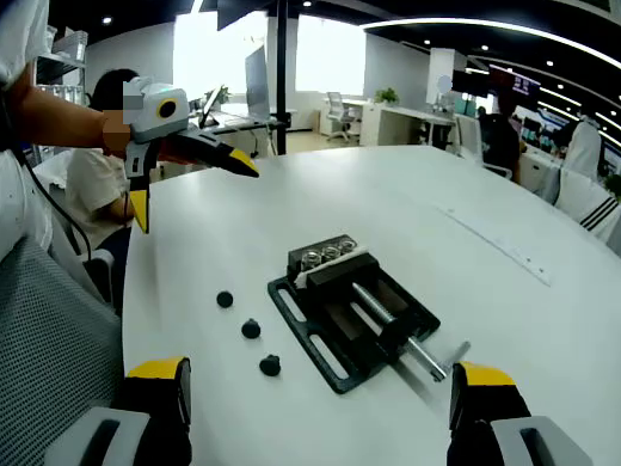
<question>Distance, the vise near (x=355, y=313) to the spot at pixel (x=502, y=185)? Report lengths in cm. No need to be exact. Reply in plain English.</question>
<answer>A string stretched from the vise near (x=355, y=313) to the spot at pixel (x=502, y=185) would measure 83 centimetres.</answer>
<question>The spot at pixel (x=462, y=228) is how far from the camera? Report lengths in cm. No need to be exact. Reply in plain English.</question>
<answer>The distance from the camera to the spot at pixel (x=462, y=228) is 43 centimetres.</answer>
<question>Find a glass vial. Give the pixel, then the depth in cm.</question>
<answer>I'd need a view that shows the glass vial, and this one doesn't.</answer>
